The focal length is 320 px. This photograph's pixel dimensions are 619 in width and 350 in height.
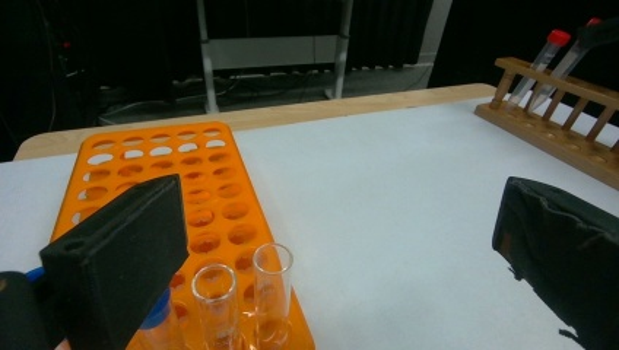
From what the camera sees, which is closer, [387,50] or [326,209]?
[326,209]

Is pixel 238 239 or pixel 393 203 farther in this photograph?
pixel 393 203

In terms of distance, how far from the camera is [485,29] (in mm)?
1230

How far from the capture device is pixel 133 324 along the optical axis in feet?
0.215

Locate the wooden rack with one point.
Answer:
(554, 115)

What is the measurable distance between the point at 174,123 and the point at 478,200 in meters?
0.388

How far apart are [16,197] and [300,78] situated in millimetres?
2128

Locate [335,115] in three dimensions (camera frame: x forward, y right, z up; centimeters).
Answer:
(49.6, 4.1, 9.3)

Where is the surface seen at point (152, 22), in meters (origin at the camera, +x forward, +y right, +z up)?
(1.346, -0.668, 0.656)

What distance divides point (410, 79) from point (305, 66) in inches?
32.83

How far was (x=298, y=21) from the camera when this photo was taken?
1909 mm

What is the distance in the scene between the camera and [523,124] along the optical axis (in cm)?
43.9

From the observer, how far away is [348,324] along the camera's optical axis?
20.5cm

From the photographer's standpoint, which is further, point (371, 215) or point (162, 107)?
point (162, 107)

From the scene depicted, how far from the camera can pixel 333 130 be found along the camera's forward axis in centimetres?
41.5

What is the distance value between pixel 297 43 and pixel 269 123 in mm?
1411

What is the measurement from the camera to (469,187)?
337mm

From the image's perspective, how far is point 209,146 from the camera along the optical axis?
28.1 cm
